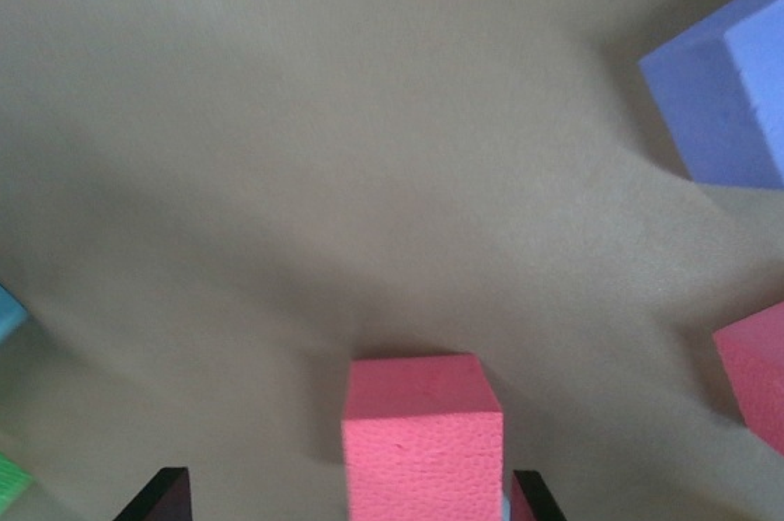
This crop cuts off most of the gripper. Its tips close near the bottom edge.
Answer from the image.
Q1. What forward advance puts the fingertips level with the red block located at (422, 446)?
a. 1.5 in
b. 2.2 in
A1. a.

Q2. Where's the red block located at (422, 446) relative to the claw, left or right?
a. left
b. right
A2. b.

